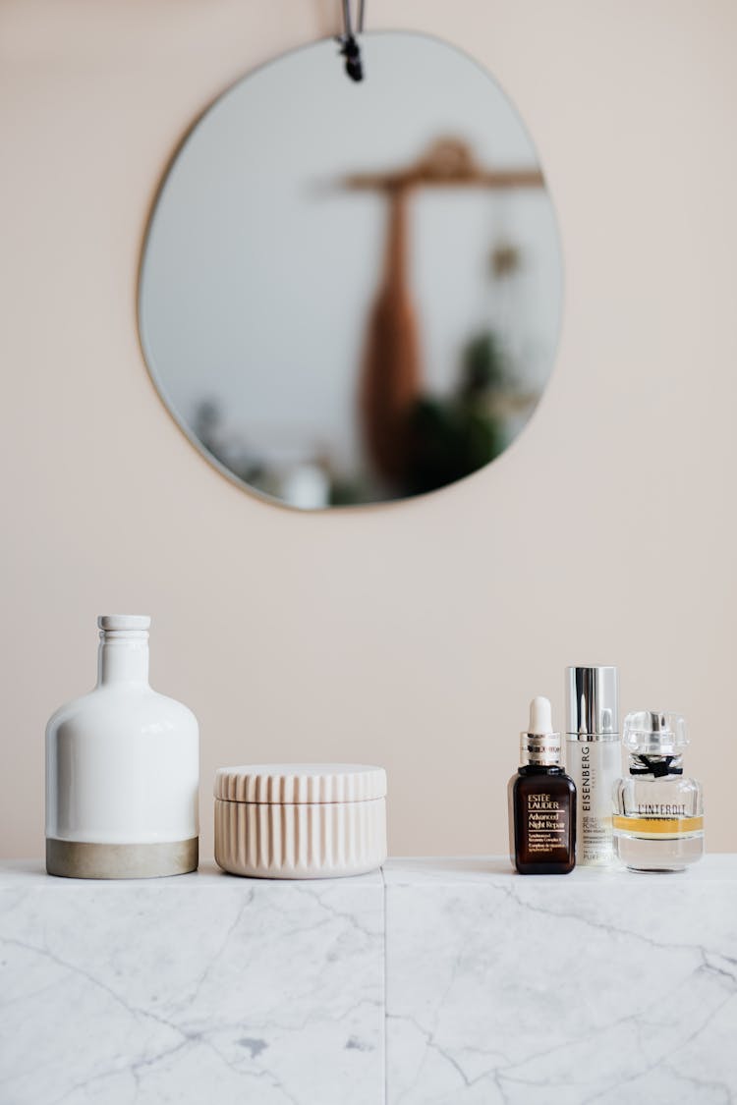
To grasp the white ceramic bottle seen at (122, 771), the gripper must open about 9 cm.
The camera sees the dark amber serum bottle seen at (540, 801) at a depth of 94 cm.
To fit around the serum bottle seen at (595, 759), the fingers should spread 3 cm.
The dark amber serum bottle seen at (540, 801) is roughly 4 cm across.
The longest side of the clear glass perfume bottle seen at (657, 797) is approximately 9 cm.
